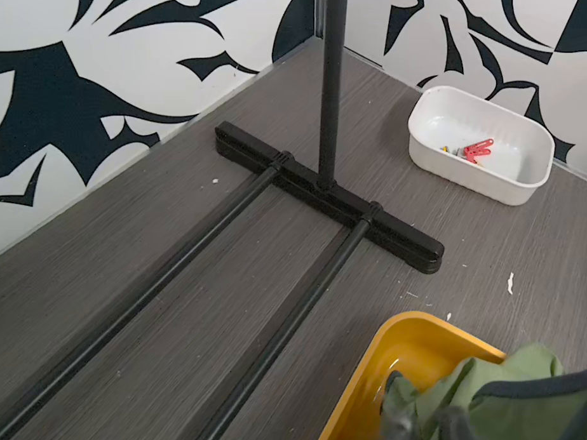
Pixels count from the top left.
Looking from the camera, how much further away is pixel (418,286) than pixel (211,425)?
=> Pixel (418,286) is farther by 10.6 centimetres.
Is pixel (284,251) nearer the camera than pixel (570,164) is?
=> Yes.
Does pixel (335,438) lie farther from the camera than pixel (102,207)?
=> No.
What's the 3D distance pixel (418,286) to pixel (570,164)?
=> About 46.4 centimetres apart.
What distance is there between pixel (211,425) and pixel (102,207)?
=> My estimate is 33.2 centimetres.
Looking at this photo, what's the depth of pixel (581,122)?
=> It's 68.2 centimetres away.
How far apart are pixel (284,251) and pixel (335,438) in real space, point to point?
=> My estimate is 24.5 centimetres.
